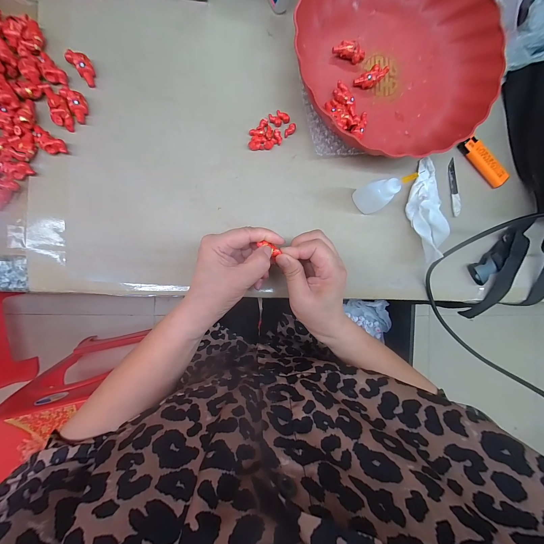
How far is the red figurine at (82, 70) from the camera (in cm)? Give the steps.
Edges: (65, 51), (95, 86)
Actual size ≈ 5.0 cm
Size in pixels = √((95 - 65)² + (86 - 51)²) = 46 px
Focal length ≈ 250 px
Distance = focal length · actual size / size in pixels = 250 · 5.0 / 46 = 27.2 cm
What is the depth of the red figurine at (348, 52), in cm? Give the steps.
Edges: (333, 46), (363, 60)
Actual size ≈ 4.0 cm
Size in pixels = √((363 - 333)² + (60 - 46)²) = 33 px
Distance = focal length · actual size / size in pixels = 250 · 4.0 / 33 = 30.3 cm
